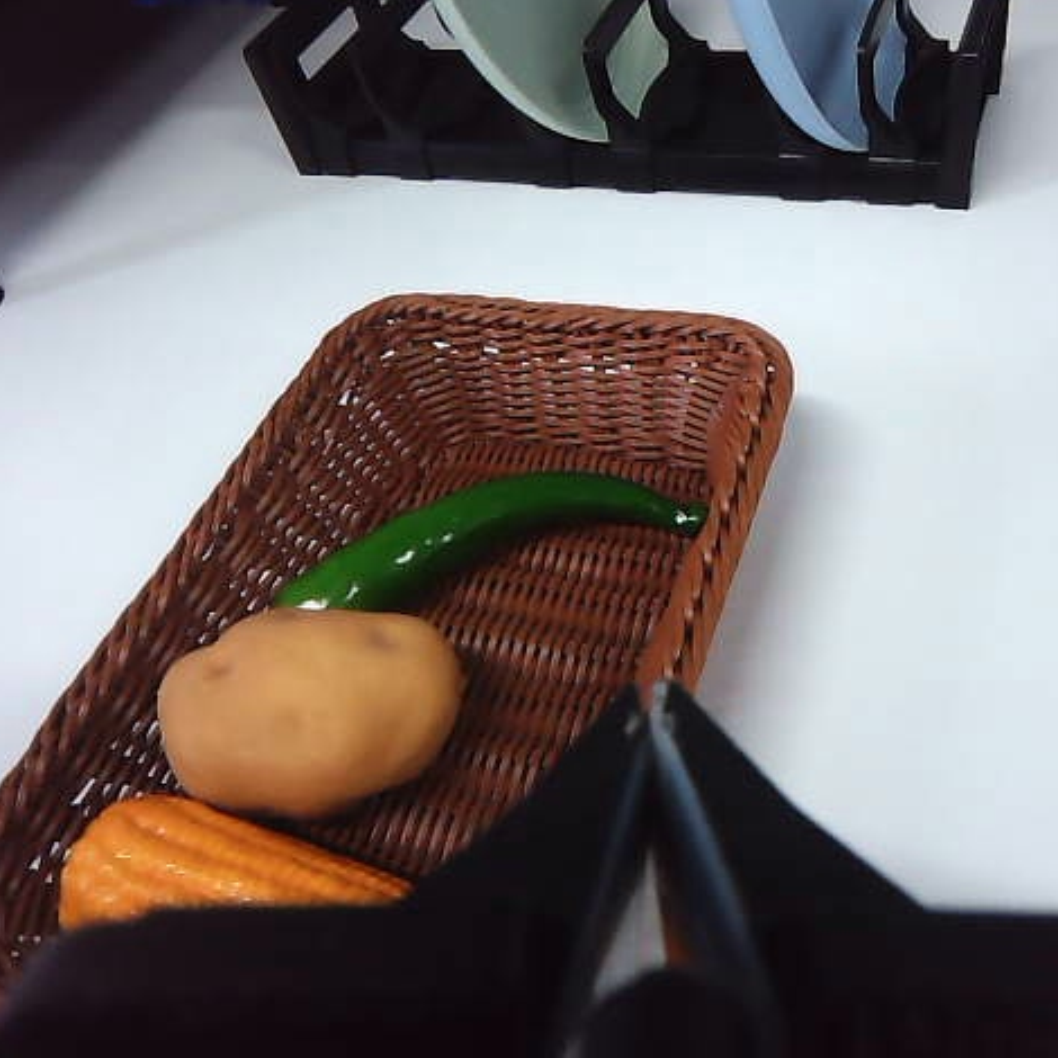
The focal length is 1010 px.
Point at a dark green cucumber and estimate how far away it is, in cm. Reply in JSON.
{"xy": [478, 536], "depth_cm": 37.6}
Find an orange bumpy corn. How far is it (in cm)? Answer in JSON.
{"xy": [208, 858], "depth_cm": 29.1}
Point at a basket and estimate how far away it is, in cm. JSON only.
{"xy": [683, 372], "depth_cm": 39.6}
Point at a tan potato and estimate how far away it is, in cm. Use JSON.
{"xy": [309, 710], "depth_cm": 29.9}
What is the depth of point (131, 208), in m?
0.66
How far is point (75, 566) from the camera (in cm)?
45.5
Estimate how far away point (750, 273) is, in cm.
51.5
